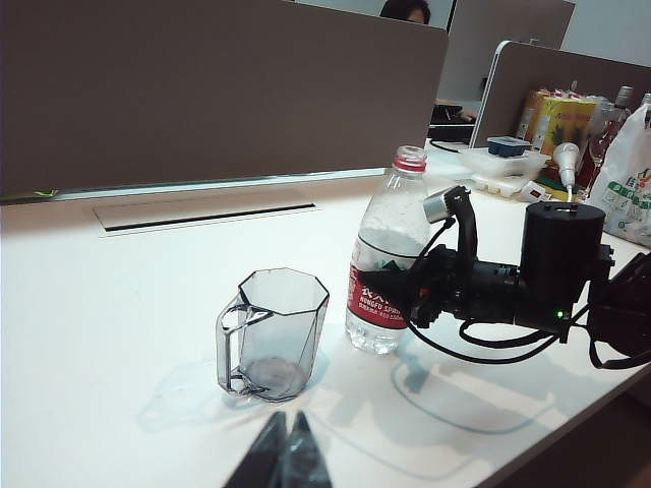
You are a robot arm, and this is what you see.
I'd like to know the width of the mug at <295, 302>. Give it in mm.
To fit around the mug at <295, 302>, the fingers should spread 94 millimeters.
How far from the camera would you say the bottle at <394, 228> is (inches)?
The range from the camera to the bottle at <394, 228> is 18.1 inches.
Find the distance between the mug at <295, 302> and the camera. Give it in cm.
From where the picture was taken, the mug at <295, 302> is about 45.6 centimeters away.
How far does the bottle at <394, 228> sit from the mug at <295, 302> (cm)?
Going straight from the mug at <295, 302> to the bottle at <394, 228> covers 12.3 centimeters.
